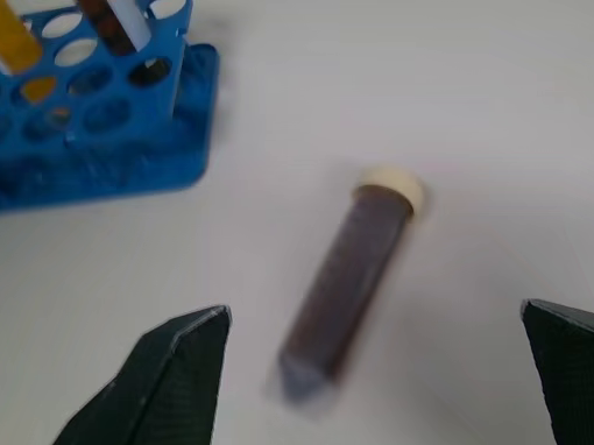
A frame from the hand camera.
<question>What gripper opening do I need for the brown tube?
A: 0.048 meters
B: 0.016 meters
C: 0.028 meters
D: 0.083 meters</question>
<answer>C</answer>
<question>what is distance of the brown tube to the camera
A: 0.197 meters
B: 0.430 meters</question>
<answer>A</answer>
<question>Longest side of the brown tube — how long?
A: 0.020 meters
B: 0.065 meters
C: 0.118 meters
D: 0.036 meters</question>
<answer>C</answer>
